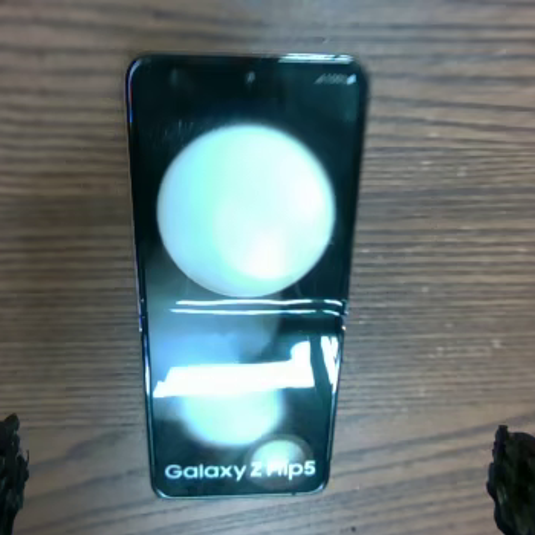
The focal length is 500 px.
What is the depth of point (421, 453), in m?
0.21
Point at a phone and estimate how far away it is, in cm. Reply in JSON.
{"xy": [246, 123], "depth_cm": 14.5}
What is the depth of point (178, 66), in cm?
14.0
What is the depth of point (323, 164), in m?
0.15
